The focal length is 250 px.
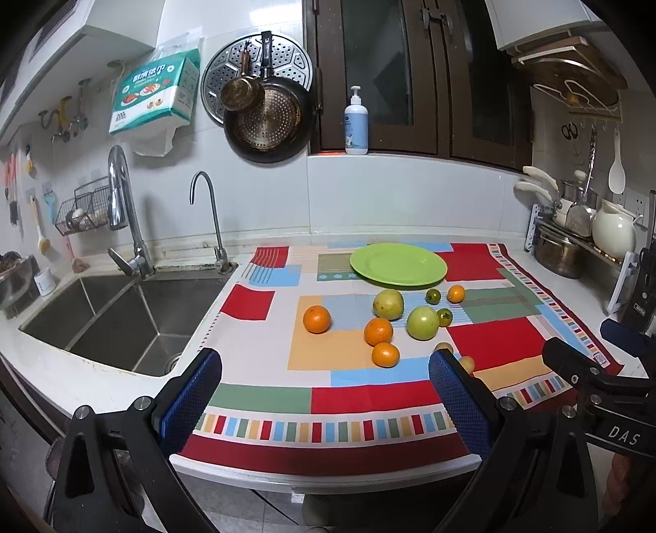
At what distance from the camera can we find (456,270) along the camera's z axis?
1.749ft

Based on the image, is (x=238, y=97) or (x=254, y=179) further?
(x=254, y=179)

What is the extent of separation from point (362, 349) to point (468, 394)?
0.268 m

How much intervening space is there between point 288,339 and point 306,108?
0.499m

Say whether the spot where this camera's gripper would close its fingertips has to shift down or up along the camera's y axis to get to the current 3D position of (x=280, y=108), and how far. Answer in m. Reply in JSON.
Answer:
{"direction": "up", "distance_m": 0.419}

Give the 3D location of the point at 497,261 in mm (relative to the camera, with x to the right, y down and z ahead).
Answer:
(471, -46, 571)

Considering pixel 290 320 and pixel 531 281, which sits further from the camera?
pixel 531 281

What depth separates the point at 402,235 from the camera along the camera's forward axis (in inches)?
25.62

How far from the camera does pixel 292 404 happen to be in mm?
258

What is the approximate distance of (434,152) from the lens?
2.010 ft

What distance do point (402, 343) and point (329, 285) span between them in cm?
20.4

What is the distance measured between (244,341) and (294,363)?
0.088m

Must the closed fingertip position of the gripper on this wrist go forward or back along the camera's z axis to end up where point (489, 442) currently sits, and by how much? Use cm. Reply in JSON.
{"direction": "back", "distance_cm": 7.8}

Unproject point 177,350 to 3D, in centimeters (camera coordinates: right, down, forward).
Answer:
(-43.4, 21.2, 62.8)

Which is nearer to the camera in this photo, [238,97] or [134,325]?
[238,97]

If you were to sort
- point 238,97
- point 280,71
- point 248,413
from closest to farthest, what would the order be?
point 248,413
point 238,97
point 280,71

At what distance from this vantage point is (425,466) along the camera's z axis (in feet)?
0.579

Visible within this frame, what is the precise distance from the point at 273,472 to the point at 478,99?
0.961 metres

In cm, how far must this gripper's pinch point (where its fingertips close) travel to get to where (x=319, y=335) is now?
24.1

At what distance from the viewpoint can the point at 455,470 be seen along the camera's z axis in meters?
0.169

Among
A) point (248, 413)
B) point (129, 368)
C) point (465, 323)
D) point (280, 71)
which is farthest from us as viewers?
point (129, 368)

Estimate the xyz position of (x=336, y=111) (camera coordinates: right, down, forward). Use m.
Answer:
(0.032, -0.447, 0.568)

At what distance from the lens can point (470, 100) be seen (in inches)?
20.43

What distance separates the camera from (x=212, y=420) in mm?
230

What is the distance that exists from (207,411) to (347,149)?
622mm

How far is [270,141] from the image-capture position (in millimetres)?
512

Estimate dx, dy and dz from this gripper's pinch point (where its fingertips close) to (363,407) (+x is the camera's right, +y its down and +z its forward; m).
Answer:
(0.043, 0.108, 0.121)
